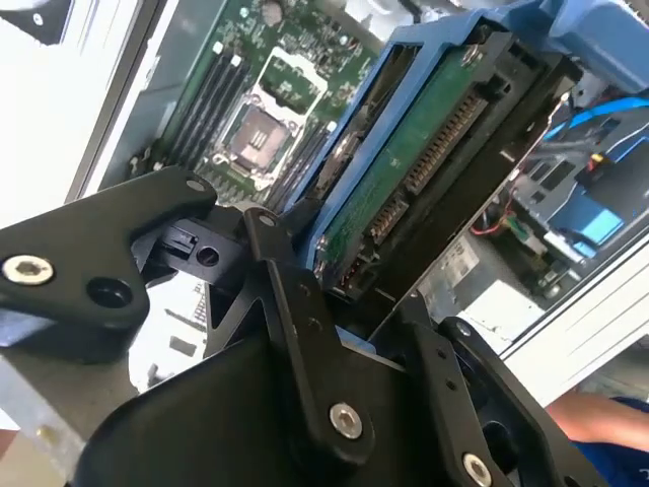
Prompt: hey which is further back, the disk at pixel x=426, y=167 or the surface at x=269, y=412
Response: The disk at pixel x=426, y=167.

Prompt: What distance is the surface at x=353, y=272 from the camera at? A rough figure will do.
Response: 112mm.

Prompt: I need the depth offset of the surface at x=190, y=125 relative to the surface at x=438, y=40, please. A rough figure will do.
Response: 340mm.

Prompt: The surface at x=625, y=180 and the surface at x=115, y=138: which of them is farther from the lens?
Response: The surface at x=625, y=180.

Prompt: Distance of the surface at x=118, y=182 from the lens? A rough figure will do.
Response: 417mm.

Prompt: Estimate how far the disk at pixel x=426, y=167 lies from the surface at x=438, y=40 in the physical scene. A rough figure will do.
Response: 42mm.

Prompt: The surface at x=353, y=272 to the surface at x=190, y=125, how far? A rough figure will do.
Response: 403mm.

